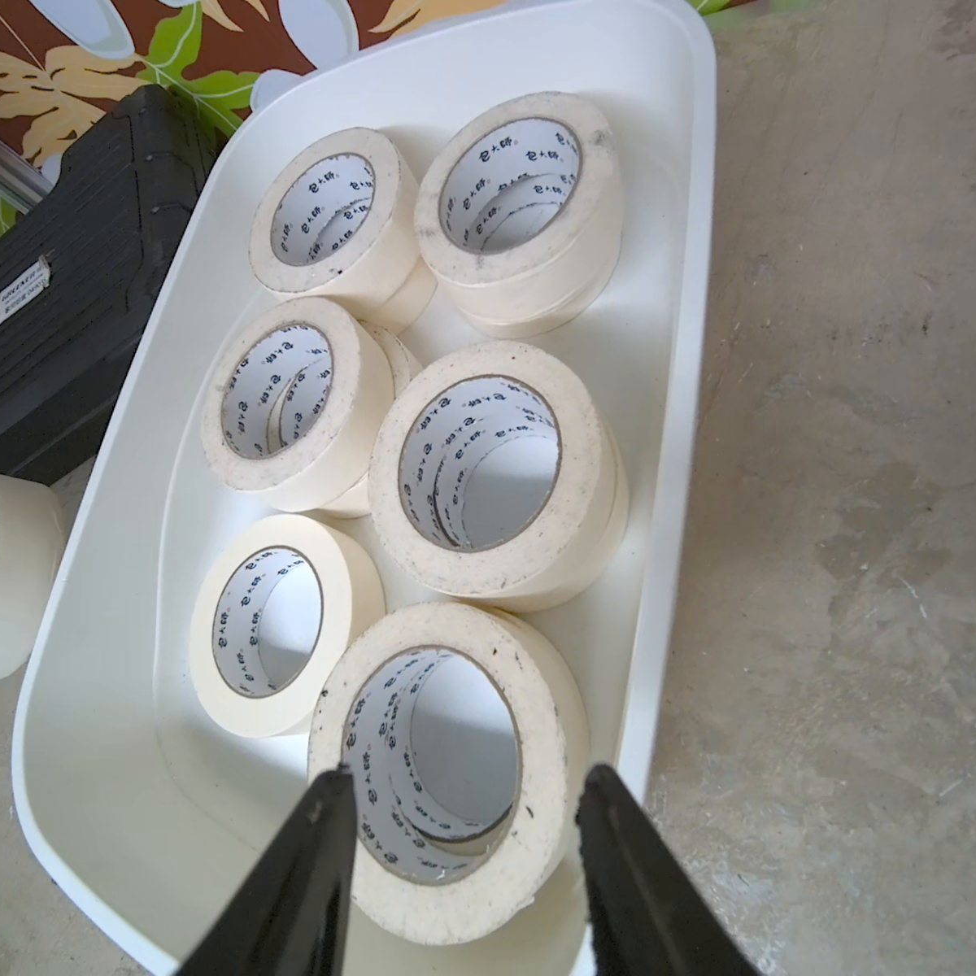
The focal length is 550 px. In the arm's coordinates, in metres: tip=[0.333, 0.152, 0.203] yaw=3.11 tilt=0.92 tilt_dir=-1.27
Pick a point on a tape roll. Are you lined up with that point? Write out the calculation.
Tape roll: pixel (520, 188)
Spot straight below the gripper: (622, 754)
Gap right in the image ~ -0.028 m
Gap up in the image ~ 0.315 m
Image right, in the arm's axes = (cos(yaw), sin(yaw)) = (cos(3.11), sin(3.11)) = (-1.000, 0.032)
Image up, in the arm's axes = (-sin(yaw), cos(yaw)) = (-0.032, -1.000)
Move = gap right * image right + gap up * image up = -0.028 * (-1.000, 0.032) + 0.315 * (-0.032, -1.000) = (0.018, -0.316) m
Goal = tip + move = (0.333, 0.152) + (0.018, -0.316) = (0.351, -0.164) m
Distance to move = sqrt(0.018**2 + (-0.316)**2) = 0.317 m
Lined up (within 0.02 m)? 0.317 >= 0.02, so no
